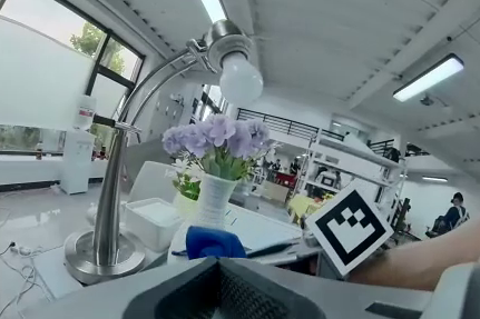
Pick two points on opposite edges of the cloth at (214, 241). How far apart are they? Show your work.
True span ≈ 7.1 cm
Edge pixels: (186, 243), (238, 240)
Span in the image = √((238 - 186)² + (243 - 240)²) = 52 px
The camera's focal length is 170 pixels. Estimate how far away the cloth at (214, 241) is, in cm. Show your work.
Depth = focal length × true span / span in the image = 170 × 7.1 / 52 = 23.2 cm
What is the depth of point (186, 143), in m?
0.235
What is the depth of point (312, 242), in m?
0.156
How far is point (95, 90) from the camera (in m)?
2.177
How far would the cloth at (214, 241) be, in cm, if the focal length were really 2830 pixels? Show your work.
Depth = focal length × true span / span in the image = 2830 × 7.1 / 52 = 386.4 cm
